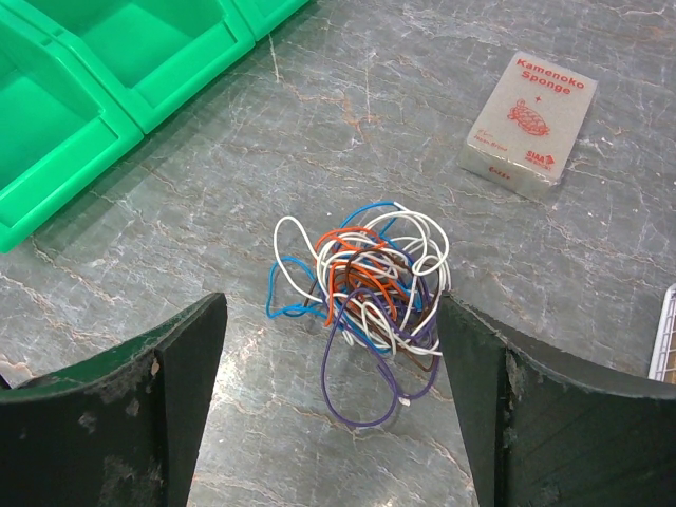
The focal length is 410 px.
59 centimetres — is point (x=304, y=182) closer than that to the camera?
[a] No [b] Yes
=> b
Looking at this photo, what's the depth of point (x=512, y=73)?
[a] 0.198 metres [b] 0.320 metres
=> b
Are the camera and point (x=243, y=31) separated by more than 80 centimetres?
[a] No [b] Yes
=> a
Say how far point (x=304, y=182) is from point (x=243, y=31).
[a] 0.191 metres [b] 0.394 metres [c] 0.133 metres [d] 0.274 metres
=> c
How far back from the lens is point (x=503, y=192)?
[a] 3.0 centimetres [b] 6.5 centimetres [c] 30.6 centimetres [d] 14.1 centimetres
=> c
